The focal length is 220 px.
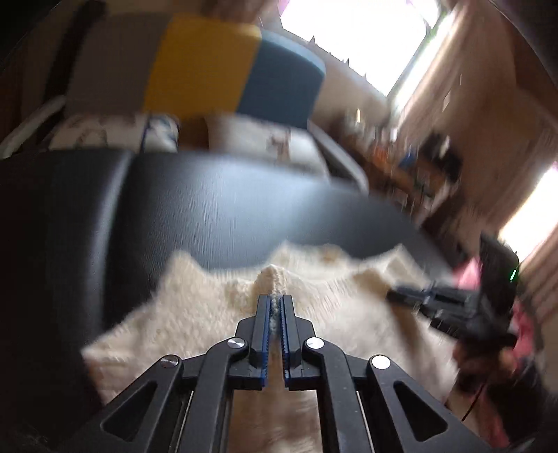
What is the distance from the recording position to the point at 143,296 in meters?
0.191

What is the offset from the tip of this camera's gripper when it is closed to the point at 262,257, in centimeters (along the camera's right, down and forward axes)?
(-1.5, -1.4, 16.7)

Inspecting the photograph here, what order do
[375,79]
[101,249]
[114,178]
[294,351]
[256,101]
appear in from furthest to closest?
[375,79] > [256,101] > [114,178] > [101,249] > [294,351]

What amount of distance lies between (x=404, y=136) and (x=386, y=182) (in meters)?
0.468

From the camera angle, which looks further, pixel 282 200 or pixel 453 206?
pixel 453 206

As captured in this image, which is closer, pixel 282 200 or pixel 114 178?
pixel 114 178

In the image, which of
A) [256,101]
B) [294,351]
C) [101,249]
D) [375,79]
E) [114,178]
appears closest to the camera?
[294,351]

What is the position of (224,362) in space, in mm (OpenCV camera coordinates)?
(-18, 43, 68)

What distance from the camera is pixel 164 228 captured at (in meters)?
0.254

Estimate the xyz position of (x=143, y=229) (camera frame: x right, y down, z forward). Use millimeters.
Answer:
(-166, -18, 239)

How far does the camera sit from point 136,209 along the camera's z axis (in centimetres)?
25.0

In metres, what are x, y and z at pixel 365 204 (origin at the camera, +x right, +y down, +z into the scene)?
(0.270, -0.115, 0.589)

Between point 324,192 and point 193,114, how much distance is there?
62.7 centimetres

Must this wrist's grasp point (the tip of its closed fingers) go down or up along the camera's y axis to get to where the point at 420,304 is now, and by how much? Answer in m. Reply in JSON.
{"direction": "down", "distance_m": 0.027}

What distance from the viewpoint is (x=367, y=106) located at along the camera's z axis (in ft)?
4.231

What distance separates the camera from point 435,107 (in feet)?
3.802

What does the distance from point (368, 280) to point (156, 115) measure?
81.1cm

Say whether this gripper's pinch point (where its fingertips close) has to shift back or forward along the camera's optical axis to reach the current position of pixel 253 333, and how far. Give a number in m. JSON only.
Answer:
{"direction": "back", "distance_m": 0.040}

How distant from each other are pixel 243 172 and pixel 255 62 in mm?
650

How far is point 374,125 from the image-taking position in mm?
1441

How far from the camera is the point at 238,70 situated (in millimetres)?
650

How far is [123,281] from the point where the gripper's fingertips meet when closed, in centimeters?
17.2

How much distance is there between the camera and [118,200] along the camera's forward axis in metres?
0.242

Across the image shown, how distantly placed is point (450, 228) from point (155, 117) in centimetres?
324.9

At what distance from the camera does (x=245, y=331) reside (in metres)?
0.093

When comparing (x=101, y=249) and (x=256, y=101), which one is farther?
(x=256, y=101)

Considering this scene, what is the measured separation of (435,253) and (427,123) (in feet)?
4.802
